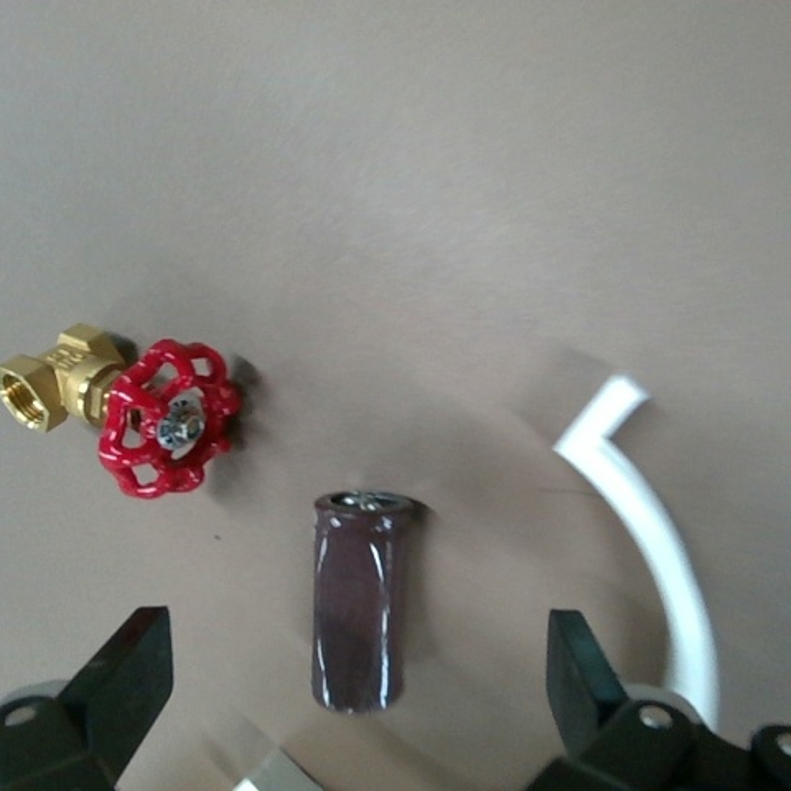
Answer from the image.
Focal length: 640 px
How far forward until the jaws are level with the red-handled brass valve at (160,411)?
2.4 centimetres
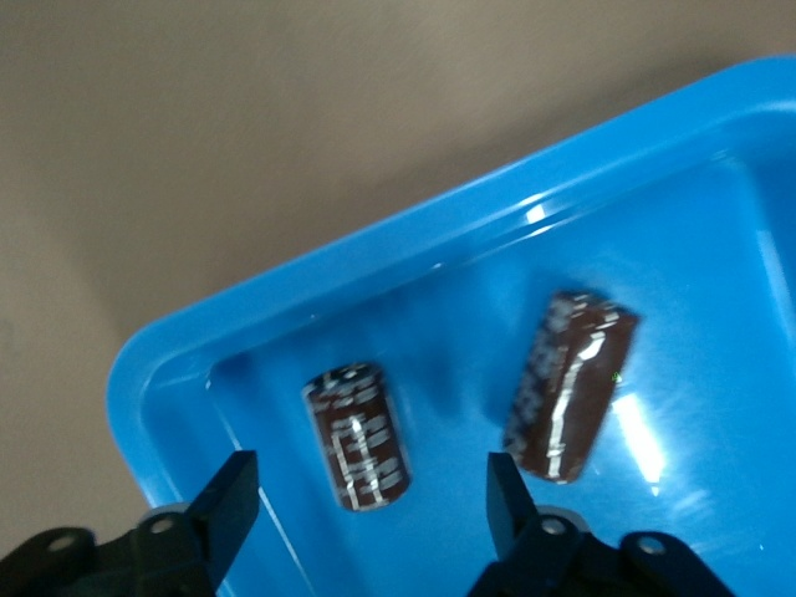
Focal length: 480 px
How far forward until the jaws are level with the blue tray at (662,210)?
0.8 centimetres
